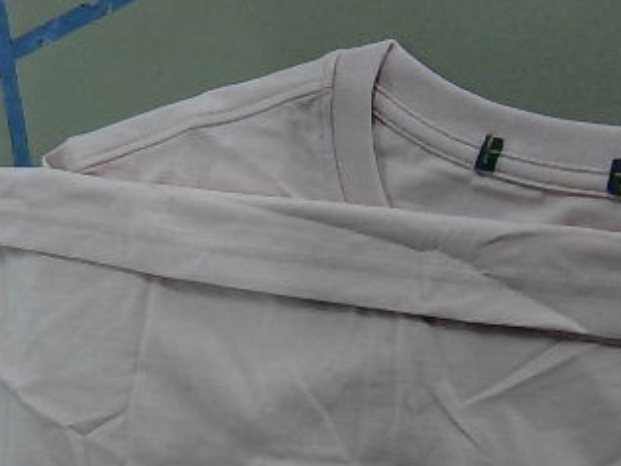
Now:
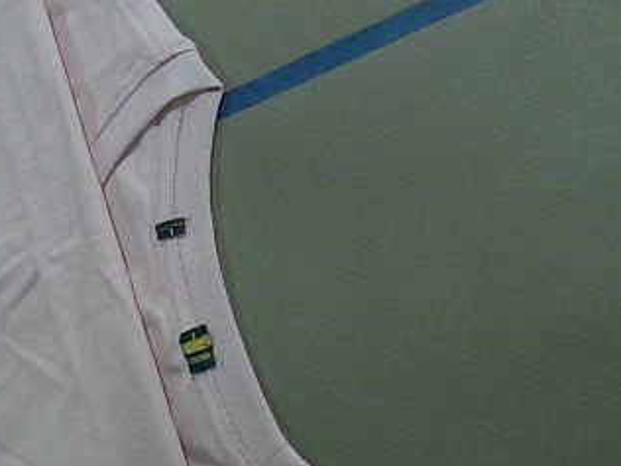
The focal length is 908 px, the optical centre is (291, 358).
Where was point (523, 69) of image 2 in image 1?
out of view
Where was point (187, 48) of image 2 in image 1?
out of view
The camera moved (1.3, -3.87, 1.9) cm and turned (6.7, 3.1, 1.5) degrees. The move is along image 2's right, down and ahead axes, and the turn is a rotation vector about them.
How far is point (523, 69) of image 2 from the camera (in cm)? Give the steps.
In image 1: out of view, so can't triangulate
Depth by eye ~ 31.0 cm
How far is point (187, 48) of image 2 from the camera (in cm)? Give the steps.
In image 1: out of view, so can't triangulate
Depth by eye ~ 36.2 cm
